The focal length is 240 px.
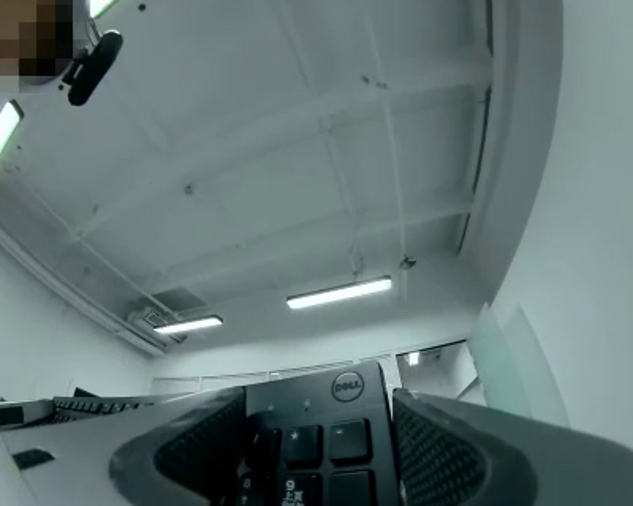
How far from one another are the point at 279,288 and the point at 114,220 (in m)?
2.473

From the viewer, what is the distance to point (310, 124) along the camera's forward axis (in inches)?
77.46

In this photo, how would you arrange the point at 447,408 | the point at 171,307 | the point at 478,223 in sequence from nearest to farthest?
the point at 447,408 < the point at 478,223 < the point at 171,307

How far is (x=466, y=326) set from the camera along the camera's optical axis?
8.246 ft

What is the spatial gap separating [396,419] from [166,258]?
11.943ft

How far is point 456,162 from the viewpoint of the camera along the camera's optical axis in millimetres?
2332

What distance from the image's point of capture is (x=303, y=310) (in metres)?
3.373

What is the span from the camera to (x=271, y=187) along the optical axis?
2.434 meters

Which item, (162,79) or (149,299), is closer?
(162,79)

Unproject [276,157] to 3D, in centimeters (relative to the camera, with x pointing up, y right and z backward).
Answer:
(90.9, -37.9, -218.8)

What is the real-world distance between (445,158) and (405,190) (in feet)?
1.798

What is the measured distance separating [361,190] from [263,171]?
104.4 cm

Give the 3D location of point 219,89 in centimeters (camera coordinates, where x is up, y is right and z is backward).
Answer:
(133.4, -77.7, -167.9)

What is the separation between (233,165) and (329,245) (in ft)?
4.873

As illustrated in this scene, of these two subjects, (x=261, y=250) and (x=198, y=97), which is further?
(x=261, y=250)

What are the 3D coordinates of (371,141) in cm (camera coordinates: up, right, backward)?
(104.7, 50.5, -212.1)

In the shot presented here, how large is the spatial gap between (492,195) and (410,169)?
908 mm

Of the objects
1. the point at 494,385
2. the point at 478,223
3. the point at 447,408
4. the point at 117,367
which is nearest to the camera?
the point at 447,408

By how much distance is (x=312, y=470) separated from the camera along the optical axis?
0.209 feet

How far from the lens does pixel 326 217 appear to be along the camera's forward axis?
2814mm

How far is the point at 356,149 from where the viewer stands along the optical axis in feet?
7.156

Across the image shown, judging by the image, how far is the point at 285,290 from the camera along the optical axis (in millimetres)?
3700

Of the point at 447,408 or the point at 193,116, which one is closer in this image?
the point at 447,408
